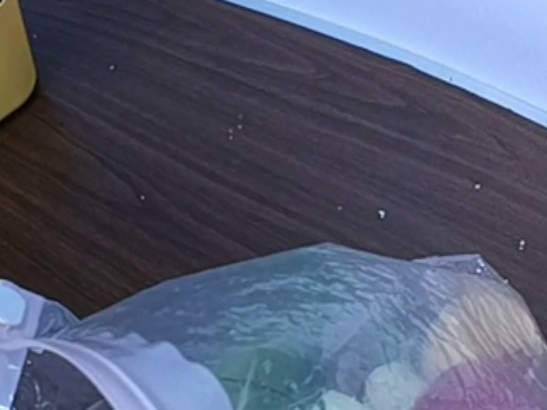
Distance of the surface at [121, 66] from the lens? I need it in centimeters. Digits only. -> 50.7
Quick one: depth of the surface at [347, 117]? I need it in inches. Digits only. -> 18.6
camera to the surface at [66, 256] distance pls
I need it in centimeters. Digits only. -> 39.9
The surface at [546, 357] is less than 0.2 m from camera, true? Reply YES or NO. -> NO
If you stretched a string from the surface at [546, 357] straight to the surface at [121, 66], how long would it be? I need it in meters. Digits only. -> 0.433
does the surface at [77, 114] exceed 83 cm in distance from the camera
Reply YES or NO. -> NO
